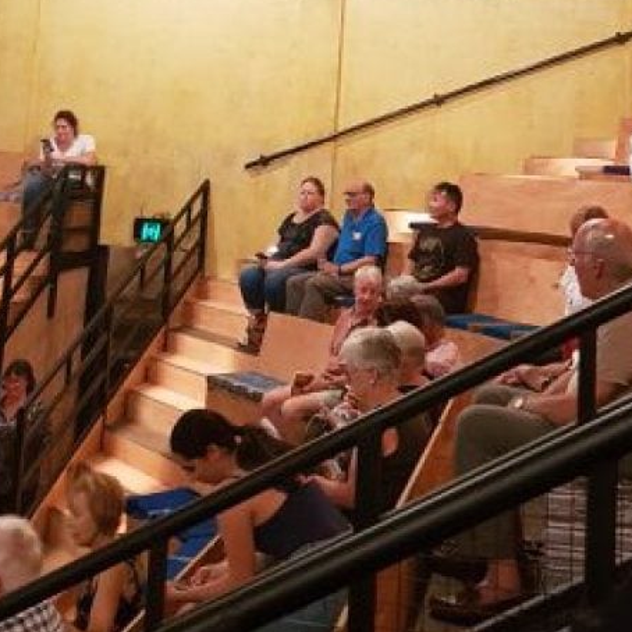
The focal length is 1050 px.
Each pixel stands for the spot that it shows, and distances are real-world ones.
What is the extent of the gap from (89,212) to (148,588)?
533 cm

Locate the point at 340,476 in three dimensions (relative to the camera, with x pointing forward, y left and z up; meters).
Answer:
(3.20, -0.07, -0.49)

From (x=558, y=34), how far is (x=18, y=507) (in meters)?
5.05

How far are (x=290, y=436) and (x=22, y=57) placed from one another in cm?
555

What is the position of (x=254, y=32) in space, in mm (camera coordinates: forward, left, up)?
(8116, 475, 2174)

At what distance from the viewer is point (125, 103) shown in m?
8.28

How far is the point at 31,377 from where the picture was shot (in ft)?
17.7

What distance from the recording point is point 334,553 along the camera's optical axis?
3.02ft

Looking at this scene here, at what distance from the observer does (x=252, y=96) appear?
26.6ft

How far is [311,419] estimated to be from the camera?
3.76 meters

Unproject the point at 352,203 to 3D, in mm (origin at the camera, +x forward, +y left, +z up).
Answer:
(5852, -205, 623)

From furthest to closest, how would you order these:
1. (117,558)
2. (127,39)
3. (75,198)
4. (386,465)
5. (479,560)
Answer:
1. (127,39)
2. (75,198)
3. (386,465)
4. (479,560)
5. (117,558)

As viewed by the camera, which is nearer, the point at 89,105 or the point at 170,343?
the point at 170,343

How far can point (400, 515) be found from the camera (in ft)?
3.10

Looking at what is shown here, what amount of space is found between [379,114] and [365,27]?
684mm

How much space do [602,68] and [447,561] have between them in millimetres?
5946

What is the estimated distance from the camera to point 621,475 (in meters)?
2.45

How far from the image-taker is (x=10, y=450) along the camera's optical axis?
516 cm

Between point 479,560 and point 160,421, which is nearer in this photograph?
point 479,560

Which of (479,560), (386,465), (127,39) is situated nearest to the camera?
(479,560)

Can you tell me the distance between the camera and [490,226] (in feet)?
19.7

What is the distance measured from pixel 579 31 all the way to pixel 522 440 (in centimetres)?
588
